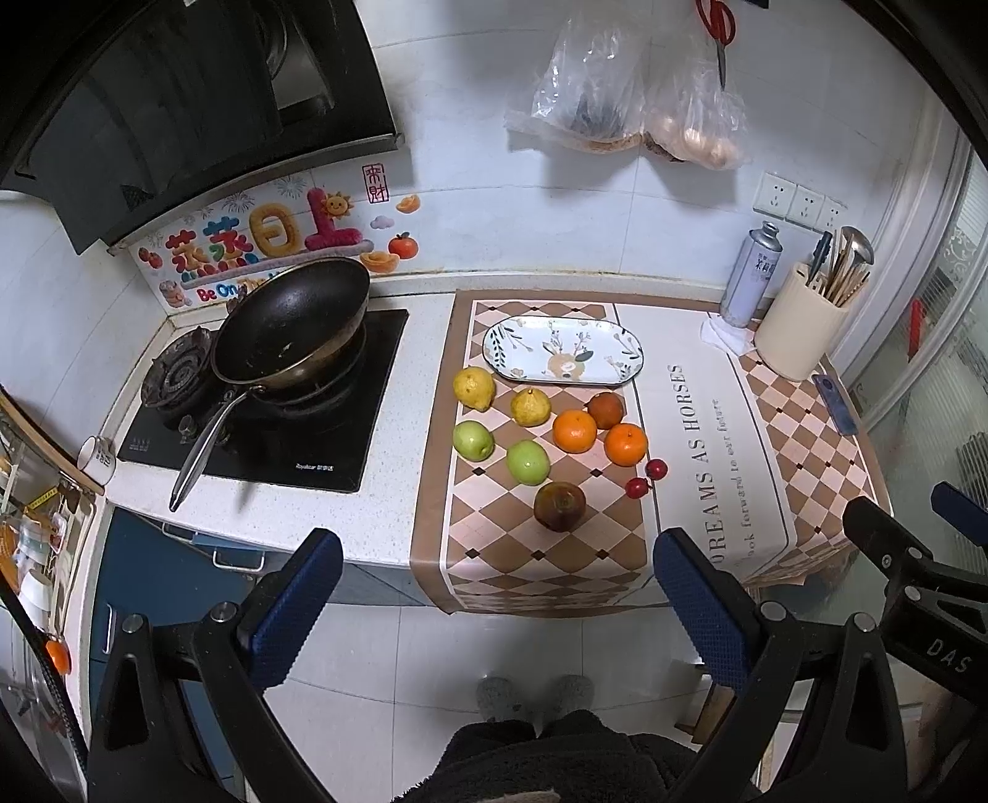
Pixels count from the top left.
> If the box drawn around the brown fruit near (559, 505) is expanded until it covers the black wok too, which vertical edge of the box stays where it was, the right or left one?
right
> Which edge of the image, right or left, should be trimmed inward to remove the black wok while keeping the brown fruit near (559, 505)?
left
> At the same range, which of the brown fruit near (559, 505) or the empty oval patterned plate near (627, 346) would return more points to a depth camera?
the empty oval patterned plate
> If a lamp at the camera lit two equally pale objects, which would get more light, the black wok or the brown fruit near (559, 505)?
the brown fruit
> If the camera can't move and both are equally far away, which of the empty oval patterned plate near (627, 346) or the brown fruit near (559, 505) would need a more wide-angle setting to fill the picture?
the empty oval patterned plate
